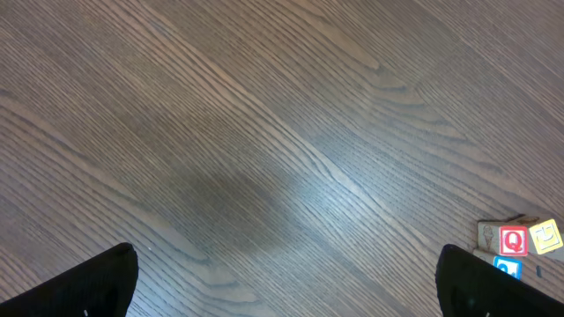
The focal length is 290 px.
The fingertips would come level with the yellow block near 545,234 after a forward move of 16.2 cm.
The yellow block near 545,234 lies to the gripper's right.
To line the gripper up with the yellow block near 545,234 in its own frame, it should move 27.5 cm right and 12.9 cm down.
